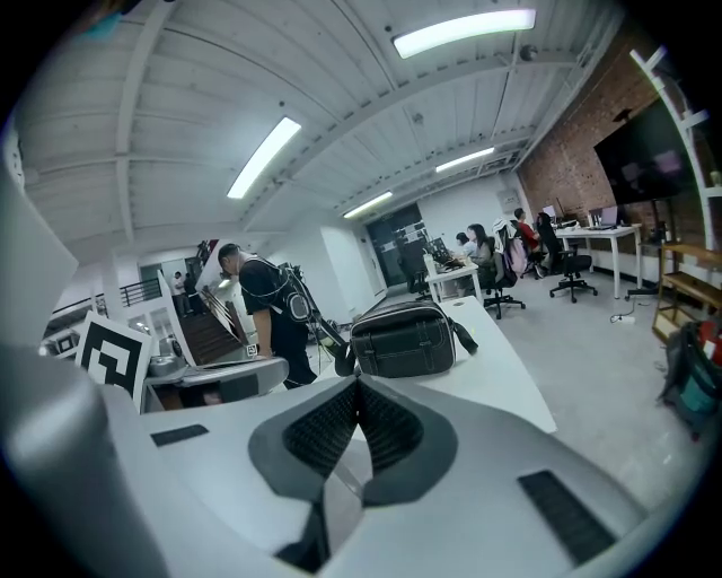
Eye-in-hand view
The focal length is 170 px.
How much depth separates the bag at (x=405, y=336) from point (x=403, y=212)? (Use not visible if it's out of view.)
Something like 14 ft.
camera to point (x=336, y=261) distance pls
I'd say 12 ft.
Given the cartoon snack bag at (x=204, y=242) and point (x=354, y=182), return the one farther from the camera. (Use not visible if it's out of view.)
not visible
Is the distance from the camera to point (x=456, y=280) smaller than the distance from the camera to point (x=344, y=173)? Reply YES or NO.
YES
